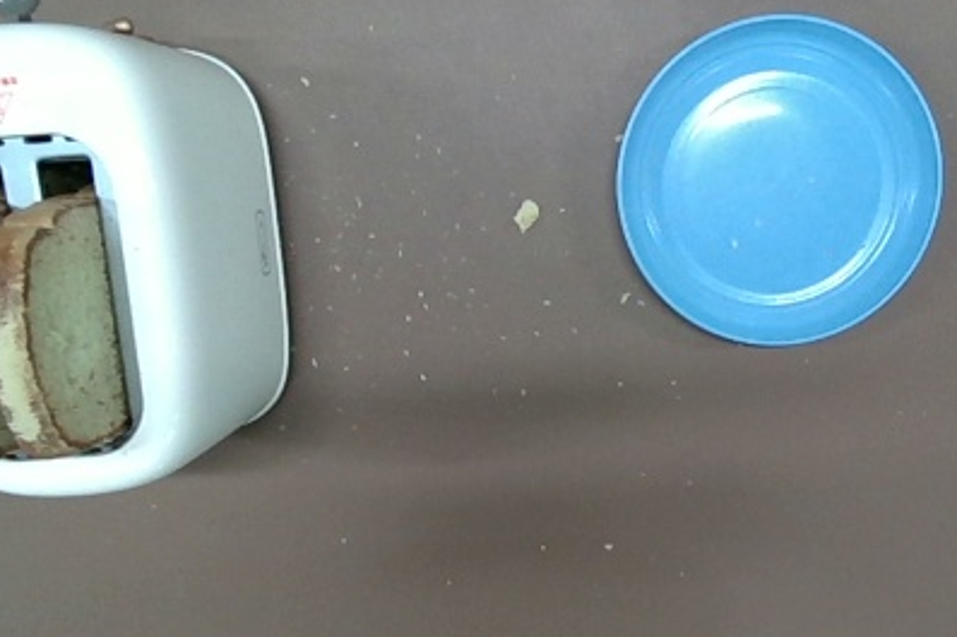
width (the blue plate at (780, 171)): 20 cm
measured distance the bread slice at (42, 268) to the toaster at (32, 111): 9 cm
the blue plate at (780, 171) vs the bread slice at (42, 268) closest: The bread slice
